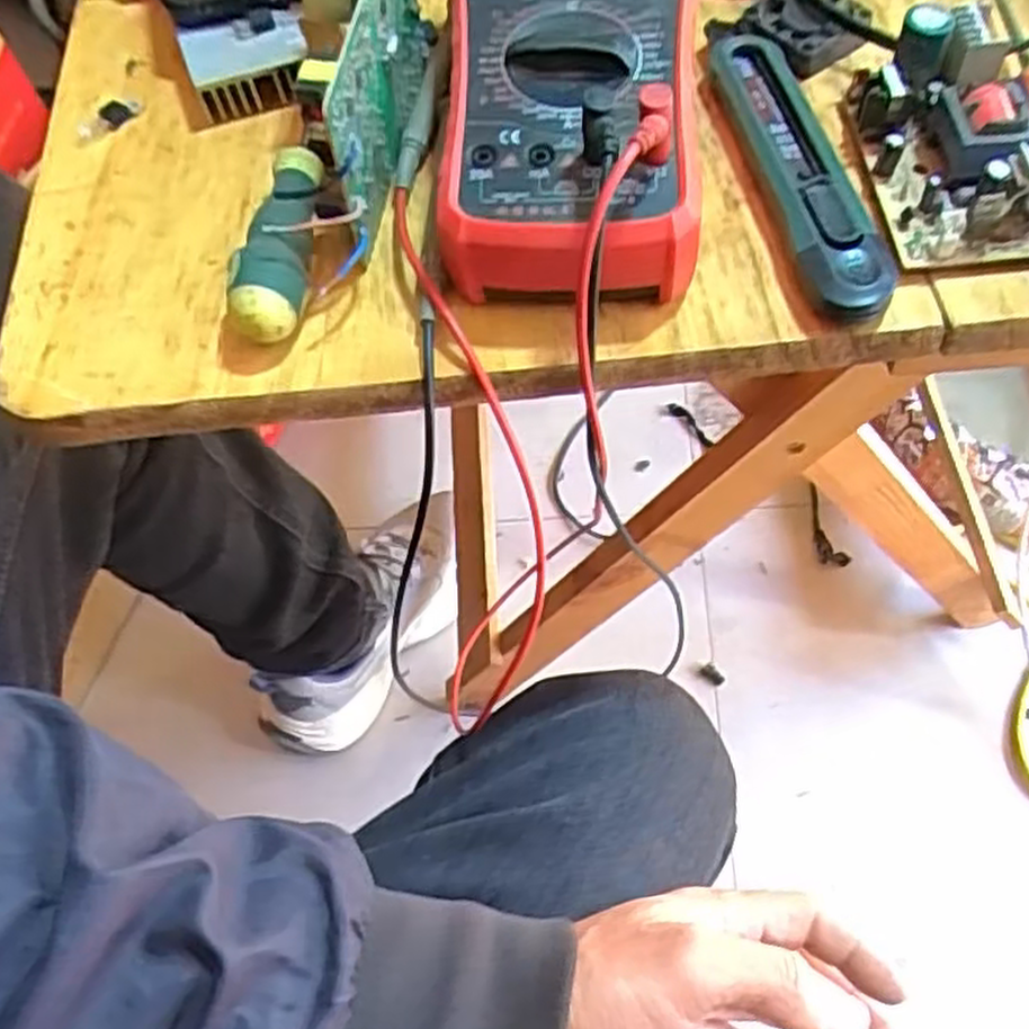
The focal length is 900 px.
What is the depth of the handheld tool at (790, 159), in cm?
33.1
